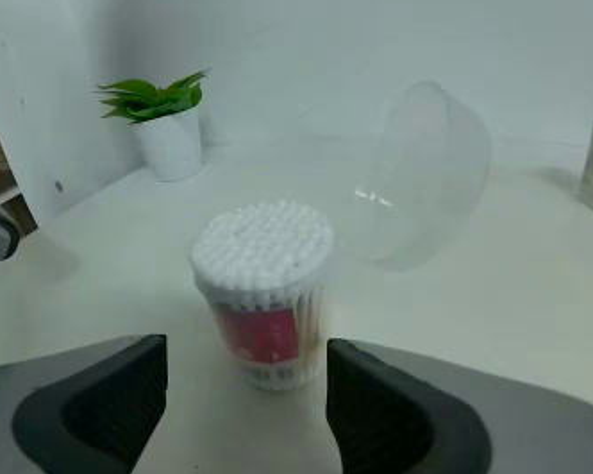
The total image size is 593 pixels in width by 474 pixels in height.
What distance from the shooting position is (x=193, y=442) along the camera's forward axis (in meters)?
0.105

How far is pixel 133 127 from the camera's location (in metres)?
0.310

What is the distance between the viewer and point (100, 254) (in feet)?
0.767

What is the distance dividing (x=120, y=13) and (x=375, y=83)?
54.6 centimetres

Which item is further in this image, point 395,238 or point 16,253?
point 16,253

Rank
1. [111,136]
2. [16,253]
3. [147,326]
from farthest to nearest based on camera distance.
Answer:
[111,136] > [16,253] > [147,326]

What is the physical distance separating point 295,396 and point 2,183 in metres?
1.667

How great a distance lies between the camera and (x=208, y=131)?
0.490m

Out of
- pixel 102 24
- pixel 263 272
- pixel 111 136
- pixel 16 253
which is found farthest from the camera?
pixel 111 136

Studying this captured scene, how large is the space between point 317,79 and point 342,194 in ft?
0.743

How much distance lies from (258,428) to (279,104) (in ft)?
1.455

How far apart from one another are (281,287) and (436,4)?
1.393 ft

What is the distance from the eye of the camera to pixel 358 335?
0.149 meters

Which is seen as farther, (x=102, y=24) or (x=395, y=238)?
(x=102, y=24)

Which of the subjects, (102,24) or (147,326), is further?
(102,24)

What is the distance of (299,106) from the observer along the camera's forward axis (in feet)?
1.379

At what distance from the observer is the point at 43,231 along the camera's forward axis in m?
0.286

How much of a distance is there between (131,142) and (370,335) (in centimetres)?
70.1

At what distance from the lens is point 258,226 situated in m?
0.103

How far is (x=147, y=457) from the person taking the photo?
0.097m

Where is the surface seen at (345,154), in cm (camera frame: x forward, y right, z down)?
(36.2, 6.9, -11.1)

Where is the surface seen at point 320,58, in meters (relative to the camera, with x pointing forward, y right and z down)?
(0.366, 0.045, -0.269)

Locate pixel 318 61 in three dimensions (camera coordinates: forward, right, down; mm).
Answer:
(369, 42, -265)
